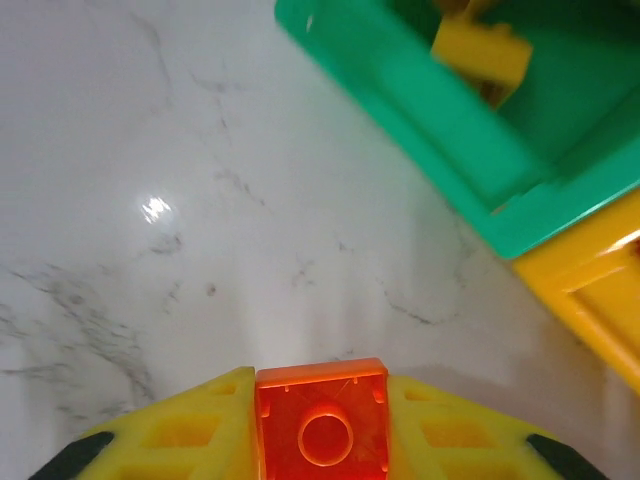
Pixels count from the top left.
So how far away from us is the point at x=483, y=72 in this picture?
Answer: 12.9cm.
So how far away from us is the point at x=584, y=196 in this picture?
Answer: 10.3cm.
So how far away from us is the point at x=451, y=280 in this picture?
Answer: 15.6cm.
